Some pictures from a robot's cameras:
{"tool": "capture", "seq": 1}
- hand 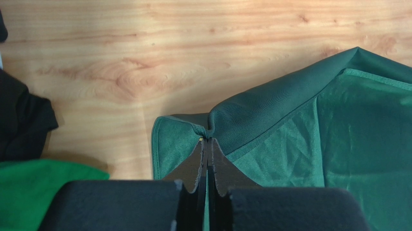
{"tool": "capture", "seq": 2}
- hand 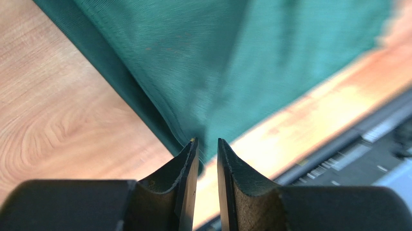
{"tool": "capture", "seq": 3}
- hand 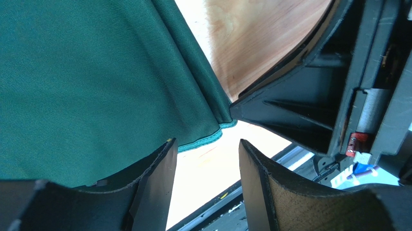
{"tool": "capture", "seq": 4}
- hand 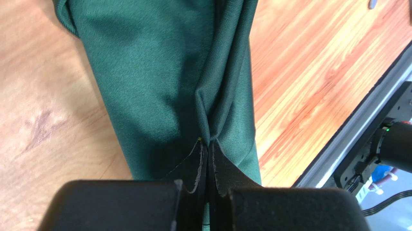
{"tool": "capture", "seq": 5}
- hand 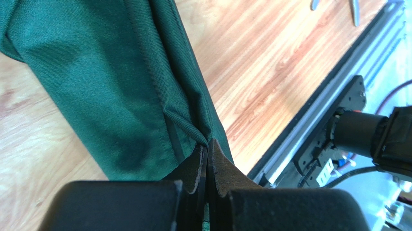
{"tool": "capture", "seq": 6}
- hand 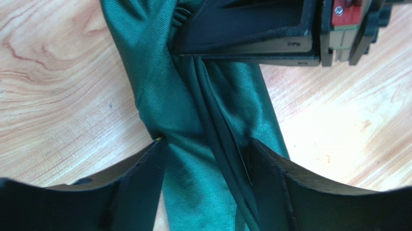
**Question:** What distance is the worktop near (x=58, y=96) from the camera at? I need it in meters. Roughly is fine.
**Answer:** The estimated depth of the worktop near (x=58, y=96) from the camera is 0.14 m.

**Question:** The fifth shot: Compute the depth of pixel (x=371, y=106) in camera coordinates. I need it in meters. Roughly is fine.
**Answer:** Judging by eye, pixel (x=371, y=106) is 0.42 m from the camera.

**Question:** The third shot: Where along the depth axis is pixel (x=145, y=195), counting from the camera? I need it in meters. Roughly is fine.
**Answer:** The depth of pixel (x=145, y=195) is 0.07 m.

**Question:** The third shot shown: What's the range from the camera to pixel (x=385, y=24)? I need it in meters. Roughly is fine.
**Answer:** The camera depth at pixel (x=385, y=24) is 0.08 m.

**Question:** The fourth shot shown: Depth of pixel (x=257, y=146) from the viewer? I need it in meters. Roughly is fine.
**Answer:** Relative to the camera, pixel (x=257, y=146) sits at a depth of 0.19 m.

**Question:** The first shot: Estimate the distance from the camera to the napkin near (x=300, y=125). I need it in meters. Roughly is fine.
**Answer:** Relative to the camera, the napkin near (x=300, y=125) sits at a depth of 0.30 m.

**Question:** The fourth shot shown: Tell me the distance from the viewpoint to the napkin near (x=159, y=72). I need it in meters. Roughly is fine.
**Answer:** Judging by eye, the napkin near (x=159, y=72) is 0.13 m from the camera.

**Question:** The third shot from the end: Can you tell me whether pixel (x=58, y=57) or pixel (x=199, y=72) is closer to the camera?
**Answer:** Of pixel (x=58, y=57) and pixel (x=199, y=72), the lower depth value goes to pixel (x=58, y=57).

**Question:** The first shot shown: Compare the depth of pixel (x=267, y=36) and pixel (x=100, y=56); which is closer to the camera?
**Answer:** Between pixel (x=267, y=36) and pixel (x=100, y=56), the one that comes first in depth is pixel (x=100, y=56).

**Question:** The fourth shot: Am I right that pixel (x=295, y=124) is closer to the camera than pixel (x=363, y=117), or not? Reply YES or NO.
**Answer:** YES.

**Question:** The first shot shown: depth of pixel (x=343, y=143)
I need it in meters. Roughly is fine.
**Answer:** The z-distance from the camera to pixel (x=343, y=143) is 0.32 m.

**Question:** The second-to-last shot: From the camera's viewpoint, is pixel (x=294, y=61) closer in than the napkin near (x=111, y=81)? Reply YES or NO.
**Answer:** NO.

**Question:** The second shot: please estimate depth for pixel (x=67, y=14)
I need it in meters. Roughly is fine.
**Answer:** The photo places pixel (x=67, y=14) at a depth of 0.12 m.

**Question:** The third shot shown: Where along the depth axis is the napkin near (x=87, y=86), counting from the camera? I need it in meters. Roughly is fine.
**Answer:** The napkin near (x=87, y=86) is at a depth of 0.14 m.

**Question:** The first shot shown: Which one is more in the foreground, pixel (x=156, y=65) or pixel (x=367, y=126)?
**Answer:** Comparing pixel (x=156, y=65) and pixel (x=367, y=126), the smaller distance from the camera belongs to pixel (x=156, y=65).

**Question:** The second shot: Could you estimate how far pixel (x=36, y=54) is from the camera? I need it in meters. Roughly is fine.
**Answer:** The z-distance from the camera to pixel (x=36, y=54) is 0.12 m.

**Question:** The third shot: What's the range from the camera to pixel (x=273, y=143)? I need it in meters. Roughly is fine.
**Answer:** The distance from the camera to pixel (x=273, y=143) is 0.25 m.

